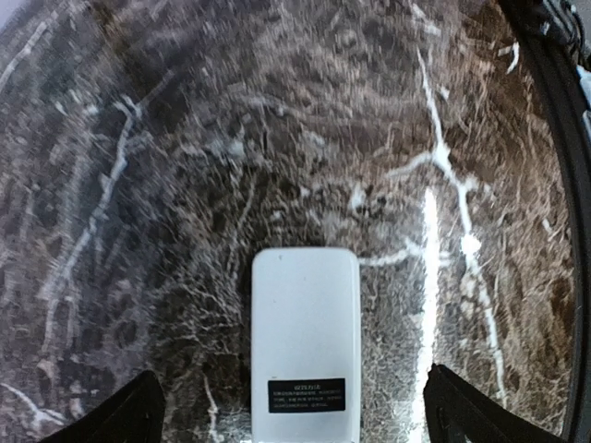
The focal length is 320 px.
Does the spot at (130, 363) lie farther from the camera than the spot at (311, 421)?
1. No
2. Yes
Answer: 2
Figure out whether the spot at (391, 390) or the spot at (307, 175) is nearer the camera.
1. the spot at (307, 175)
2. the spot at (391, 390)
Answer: 2
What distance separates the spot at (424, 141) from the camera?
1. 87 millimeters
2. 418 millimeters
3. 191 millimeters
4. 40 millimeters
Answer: 3
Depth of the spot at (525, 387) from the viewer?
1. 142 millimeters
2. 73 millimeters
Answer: 1
